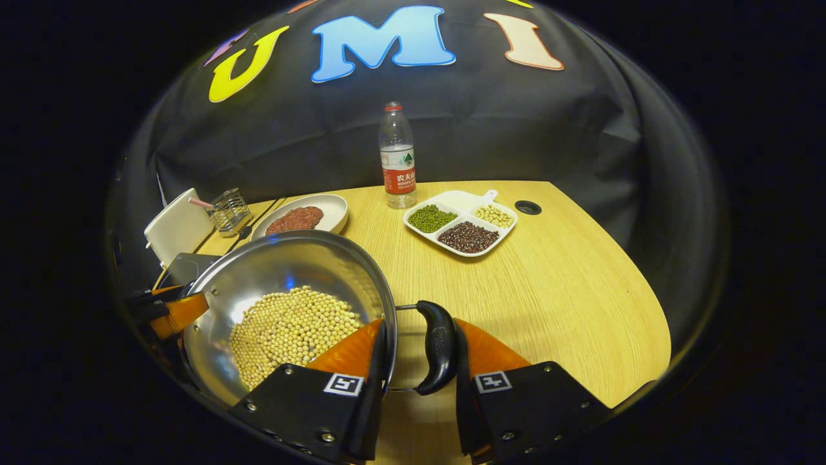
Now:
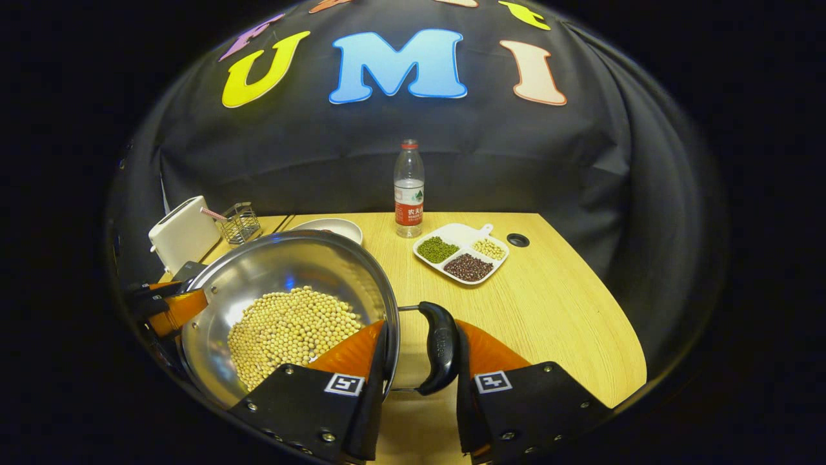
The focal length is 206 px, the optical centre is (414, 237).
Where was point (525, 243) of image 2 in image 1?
[536, 210]
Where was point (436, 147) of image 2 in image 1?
[427, 113]
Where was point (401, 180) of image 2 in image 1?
[386, 145]
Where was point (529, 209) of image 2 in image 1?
[538, 177]
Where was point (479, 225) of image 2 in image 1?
[482, 191]
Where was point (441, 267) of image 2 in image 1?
[435, 237]
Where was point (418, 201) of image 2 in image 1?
[408, 166]
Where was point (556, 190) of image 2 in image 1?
[565, 156]
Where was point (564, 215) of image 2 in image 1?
[577, 183]
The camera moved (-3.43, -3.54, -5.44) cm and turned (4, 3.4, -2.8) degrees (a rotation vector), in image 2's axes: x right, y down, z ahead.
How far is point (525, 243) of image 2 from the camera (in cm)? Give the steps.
Match in image 1: (536, 210)
Lens distortion: too large to triangulate
Depth by eye ≈ 41.9 cm
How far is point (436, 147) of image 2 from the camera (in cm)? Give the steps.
Match in image 1: (427, 113)
Lens distortion: too large to triangulate
Depth by eye ≈ 46.2 cm
